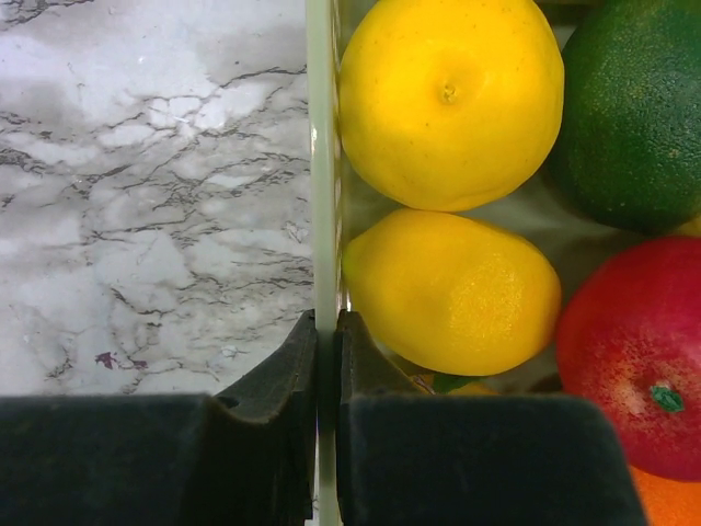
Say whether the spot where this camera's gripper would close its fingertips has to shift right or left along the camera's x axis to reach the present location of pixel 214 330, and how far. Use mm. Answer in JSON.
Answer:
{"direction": "left", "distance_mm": 63}

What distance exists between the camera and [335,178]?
0.126m

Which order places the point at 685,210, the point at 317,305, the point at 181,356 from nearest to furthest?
the point at 317,305 → the point at 685,210 → the point at 181,356

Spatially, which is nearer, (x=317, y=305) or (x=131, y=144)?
(x=317, y=305)

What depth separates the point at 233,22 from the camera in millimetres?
179

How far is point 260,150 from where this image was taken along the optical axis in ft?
0.628

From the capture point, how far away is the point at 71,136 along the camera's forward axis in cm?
18.8

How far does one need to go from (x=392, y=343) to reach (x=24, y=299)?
17.9 cm

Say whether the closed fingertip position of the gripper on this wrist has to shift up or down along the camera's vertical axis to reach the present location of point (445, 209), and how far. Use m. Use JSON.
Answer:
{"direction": "up", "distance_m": 0.039}

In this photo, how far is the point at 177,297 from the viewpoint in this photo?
8.10 inches

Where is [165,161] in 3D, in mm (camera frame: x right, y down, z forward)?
(-84, -47, 191)

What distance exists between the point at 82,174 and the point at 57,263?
0.045m

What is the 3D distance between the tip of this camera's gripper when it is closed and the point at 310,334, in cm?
3.2

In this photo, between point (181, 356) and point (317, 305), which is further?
point (181, 356)

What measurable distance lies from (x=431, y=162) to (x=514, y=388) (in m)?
0.127

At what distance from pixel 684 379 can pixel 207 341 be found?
188 millimetres

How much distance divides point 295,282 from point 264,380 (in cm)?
12.1

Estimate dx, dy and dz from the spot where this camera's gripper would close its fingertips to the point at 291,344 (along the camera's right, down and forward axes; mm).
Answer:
(-10, 0, -40)

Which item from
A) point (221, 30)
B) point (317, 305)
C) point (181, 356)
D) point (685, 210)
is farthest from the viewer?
point (181, 356)

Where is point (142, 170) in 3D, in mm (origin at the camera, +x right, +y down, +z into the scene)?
(-95, -43, 192)

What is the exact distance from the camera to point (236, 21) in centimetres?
17.9

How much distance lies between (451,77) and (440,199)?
0.125 feet

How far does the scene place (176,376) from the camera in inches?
8.48

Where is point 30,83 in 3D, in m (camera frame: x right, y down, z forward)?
(-0.139, -0.078, 0.182)

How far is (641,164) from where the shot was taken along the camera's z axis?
0.444 ft

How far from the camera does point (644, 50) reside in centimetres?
12.9

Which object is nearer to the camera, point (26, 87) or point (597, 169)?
point (597, 169)
